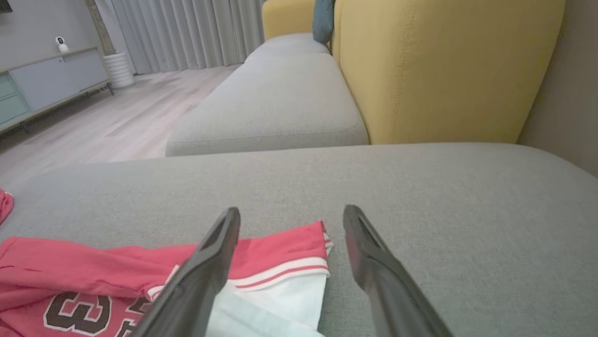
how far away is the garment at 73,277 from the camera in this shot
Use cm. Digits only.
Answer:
22.7
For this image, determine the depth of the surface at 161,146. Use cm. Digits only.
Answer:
151.7
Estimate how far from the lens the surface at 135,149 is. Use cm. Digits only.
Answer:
151.8
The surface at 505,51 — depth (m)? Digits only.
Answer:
0.495
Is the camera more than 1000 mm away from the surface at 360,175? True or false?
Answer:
false
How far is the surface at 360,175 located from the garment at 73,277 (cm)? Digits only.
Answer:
36.4
